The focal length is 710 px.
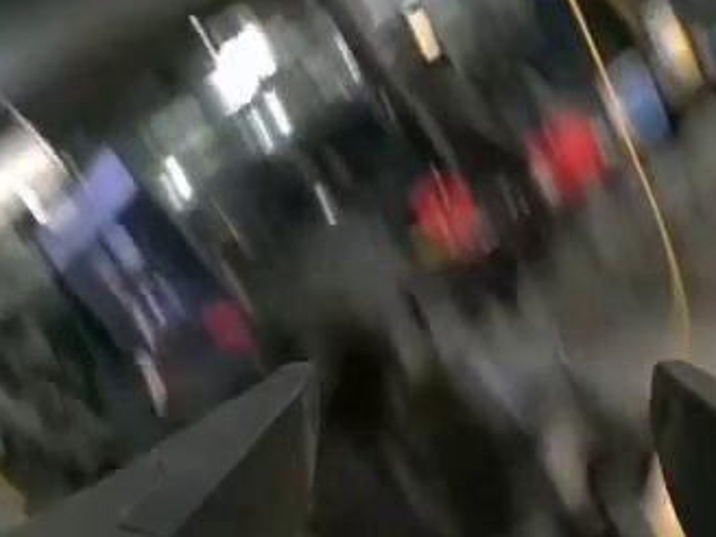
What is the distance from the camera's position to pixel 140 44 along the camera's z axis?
3.304m

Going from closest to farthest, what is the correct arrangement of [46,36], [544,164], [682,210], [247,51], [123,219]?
[123,219], [544,164], [46,36], [247,51], [682,210]

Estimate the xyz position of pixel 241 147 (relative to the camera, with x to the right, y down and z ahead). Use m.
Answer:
(-0.554, -0.587, 3.497)

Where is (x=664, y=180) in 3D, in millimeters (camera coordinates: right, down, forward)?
(1880, -541, 4158)

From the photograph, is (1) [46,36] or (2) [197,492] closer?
(2) [197,492]

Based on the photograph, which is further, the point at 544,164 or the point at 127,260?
the point at 544,164

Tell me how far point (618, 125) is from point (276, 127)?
5.719ft

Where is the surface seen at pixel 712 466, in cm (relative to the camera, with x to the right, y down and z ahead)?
(4.3, 2.4, 8.2)

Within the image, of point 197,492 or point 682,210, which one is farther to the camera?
point 682,210

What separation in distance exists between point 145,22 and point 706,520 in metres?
3.537

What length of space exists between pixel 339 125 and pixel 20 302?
167.2cm

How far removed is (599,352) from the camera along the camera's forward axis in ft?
9.683

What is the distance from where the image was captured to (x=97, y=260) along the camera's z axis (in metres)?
1.254

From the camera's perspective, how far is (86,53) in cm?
320.0

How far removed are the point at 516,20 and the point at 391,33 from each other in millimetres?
713

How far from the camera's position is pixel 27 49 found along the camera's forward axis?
10.267 feet

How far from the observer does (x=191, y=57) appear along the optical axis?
3414 mm

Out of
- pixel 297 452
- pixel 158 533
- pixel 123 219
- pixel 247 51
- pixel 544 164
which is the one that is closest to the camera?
pixel 158 533

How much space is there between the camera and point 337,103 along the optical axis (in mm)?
3596

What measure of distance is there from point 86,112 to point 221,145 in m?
0.602

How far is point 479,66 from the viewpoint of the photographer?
3.703m

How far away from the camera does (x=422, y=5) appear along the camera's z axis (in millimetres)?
3646

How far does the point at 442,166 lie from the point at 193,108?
1.266 metres
